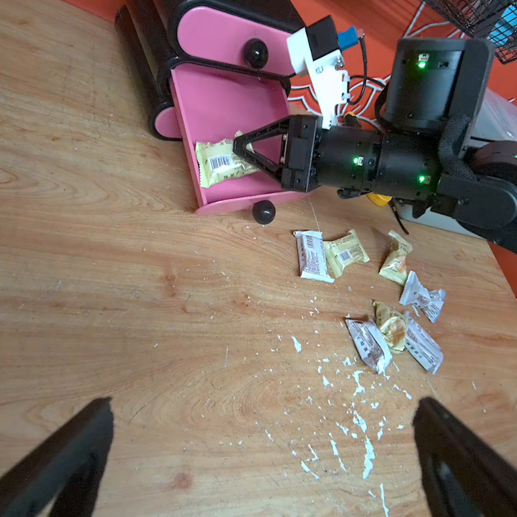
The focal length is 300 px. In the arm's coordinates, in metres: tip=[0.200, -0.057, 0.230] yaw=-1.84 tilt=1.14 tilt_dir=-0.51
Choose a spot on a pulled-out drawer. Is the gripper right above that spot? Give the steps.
Pulled-out drawer: at (225, 105)
Going straight down, the gripper lands at: (144, 444)
Offset right in the picture ≈ 0.016 m
Offset up in the picture ≈ 0.349 m
Picture right, in the arm's axes = (cos(yaw), sin(yaw)) = (cos(-1.84), sin(-1.84)) = (-0.266, -0.964)
Picture up, in the arm's axes = (-sin(yaw), cos(yaw)) = (0.964, -0.266)
Move = offset right × picture right + offset up × picture up = 0.016 × (-0.266, -0.964) + 0.349 × (0.964, -0.266) = (0.332, -0.108) m
New position = tip + move = (0.200, -0.057) + (0.332, -0.108) = (0.532, -0.165) m
Distance to move = √(0.332² + (-0.108)²) = 0.349 m
Lined up (within 0.02 m)? 0.349 ≥ 0.02, so no
